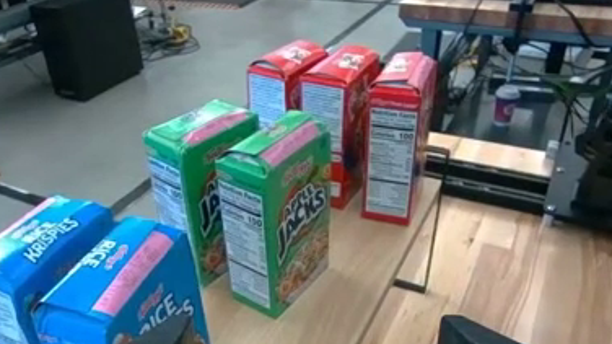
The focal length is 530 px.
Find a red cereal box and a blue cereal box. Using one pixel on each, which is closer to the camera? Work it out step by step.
Red cereal box: pixel (404, 87), depth ~ 38.8 cm
Blue cereal box: pixel (20, 263), depth ~ 24.4 cm
Compare the depths: 24.4 < 38.8
Closer: blue cereal box
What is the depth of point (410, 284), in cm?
61.6
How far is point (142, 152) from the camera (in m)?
2.805
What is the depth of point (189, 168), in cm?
34.6
